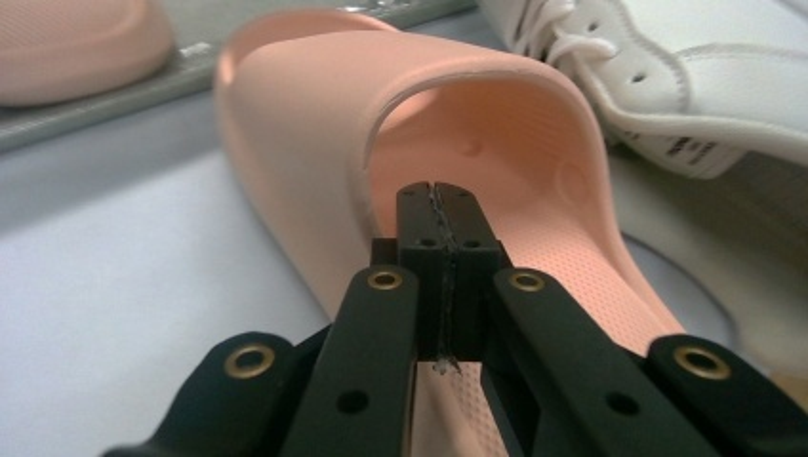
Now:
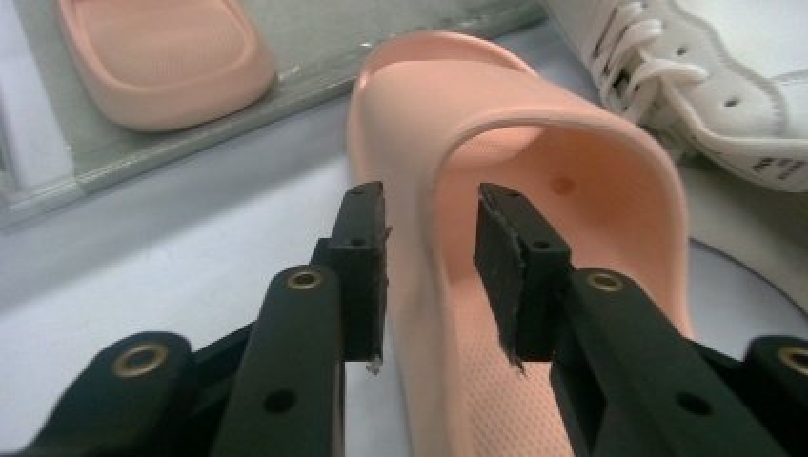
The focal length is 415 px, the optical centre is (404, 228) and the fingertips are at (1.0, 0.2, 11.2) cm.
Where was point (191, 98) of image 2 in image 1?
[57, 66]
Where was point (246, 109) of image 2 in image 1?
[134, 85]
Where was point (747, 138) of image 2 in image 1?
[654, 114]
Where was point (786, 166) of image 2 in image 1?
[696, 150]
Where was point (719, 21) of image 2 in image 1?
out of view
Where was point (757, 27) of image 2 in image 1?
[664, 3]
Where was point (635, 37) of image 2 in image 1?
[550, 13]
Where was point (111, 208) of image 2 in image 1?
out of view
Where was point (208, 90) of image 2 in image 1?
[80, 58]
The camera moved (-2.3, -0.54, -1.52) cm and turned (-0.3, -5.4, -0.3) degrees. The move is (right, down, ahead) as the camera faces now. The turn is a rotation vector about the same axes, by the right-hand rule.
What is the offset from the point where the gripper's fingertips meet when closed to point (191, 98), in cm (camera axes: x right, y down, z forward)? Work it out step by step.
In image 1: (57, 66)
Lens distortion: small
Corrected for the turn = (57, 66) rotated by (0.3, 5.4, 0.3) degrees = (119, 73)
Parallax in x = 119 - 191 = -72 px
Pixels from centre = 119 - 404 = -285 px
Depth = (focal length * move right - pixels from centre * move ahead) / parallax = (415 * (-2.3) - (-285) * (-1.52)) / (-72) = (-954.5 - 433.2) / (-72) = -1387.7 / (-72) = 19.3 cm
Right of the camera = (x - centre x) * depth / focal length = (191 - 404) * 19.3 / 415 = -9.9 cm
Down from the camera = (y - centre y) * depth / focal length = (98 - 228) * 19.3 / 415 = -6.0 cm
Offset = (right, down, depth) - fingertips = (-9.9, -6.0, 19.3) - (1.0, 0.2, 11.2) = (-10.9, -6.2, 8.1) cm
Would the fingertips close on that exact spot? no
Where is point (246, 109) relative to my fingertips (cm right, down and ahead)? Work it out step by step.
In image 1: (134, 85)
Lens distortion: small
Corrected for the turn = (134, 85) rotated by (0.3, 5.4, 0.3) degrees = (187, 89)
Parallax in x = 187 - 246 = -59 px
Pixels from centre = 187 - 404 = -217 px
Depth = (focal length * move right - pixels from centre * move ahead) / parallax = (415 * (-2.3) - (-217) * (-1.52)) / (-59) = (-954.5 - 329.84) / (-59) = -1284.34 / (-59) = 21.8 cm
Right of the camera = (x - centre x) * depth / focal length = (246 - 404) * 21.8 / 415 = -8.3 cm
Down from the camera = (y - centre y) * depth / focal length = (109 - 228) * 21.8 / 415 = -6.3 cm
Offset = (right, down, depth) - fingertips = (-8.3, -6.3, 21.8) - (1.0, 0.2, 11.2) = (-9.3, -6.5, 10.6) cm
Would the fingertips close on that exact spot? no
